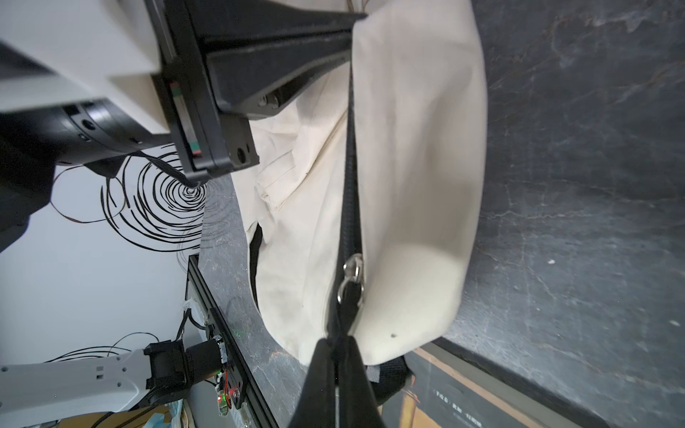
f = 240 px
Pixel x=77, y=292 appears at a camera distance of 55.9 centimeters.
From where the picture was taken, pixel x=245, y=267 is about 43.6 centimeters away.
The depth of pixel x=302, y=37 is 11.0 centimeters.
